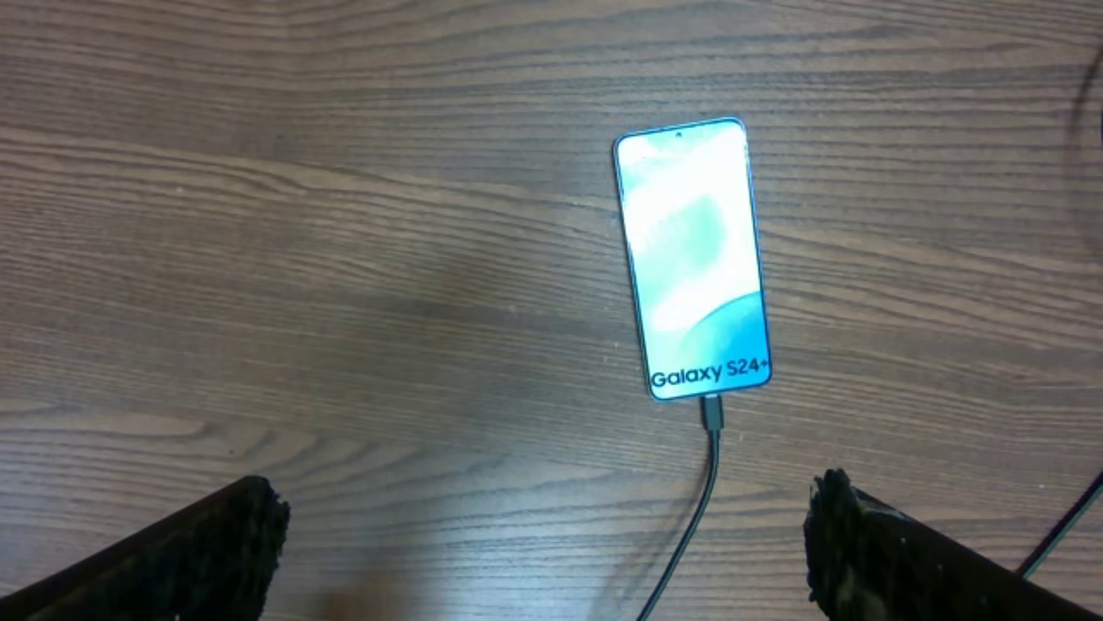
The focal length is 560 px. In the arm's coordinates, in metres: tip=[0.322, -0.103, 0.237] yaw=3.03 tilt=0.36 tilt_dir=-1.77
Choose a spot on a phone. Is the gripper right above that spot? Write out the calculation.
Phone: pixel (683, 164)
Where the gripper would land: (539, 328)
Offset right in the picture ≈ 0.082 m
Offset up in the picture ≈ 0.096 m
Picture right, in the arm's axes = (cos(yaw), sin(yaw)) = (cos(3.03), sin(3.03)) = (-0.994, 0.111)
Picture up, in the arm's axes = (-sin(yaw), cos(yaw)) = (-0.111, -0.994)
Move = offset right × picture right + offset up × picture up = 0.082 × (-0.994, 0.111) + 0.096 × (-0.111, -0.994) = (-0.092, -0.086) m
New position = tip + move = (0.322, -0.103) + (-0.092, -0.086) = (0.230, -0.189) m
Distance to move = √((-0.092)² + (-0.086)²) = 0.126 m
Lined up (within 0.02 m)? 0.126 ≥ 0.02, so no
